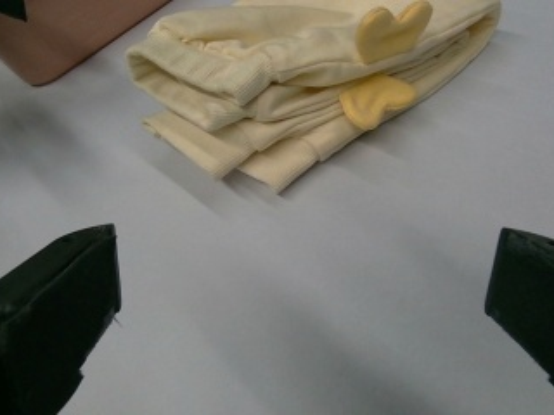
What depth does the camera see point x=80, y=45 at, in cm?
37.7 cm
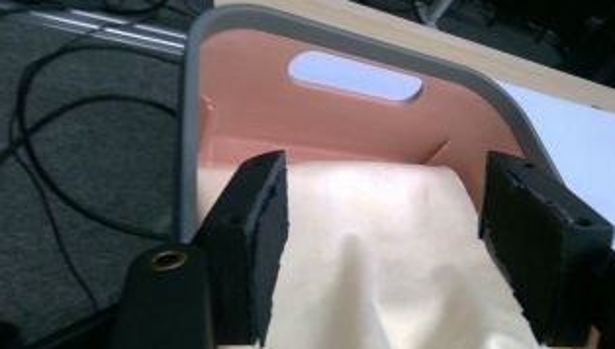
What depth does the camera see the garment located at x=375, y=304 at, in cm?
19.1 cm
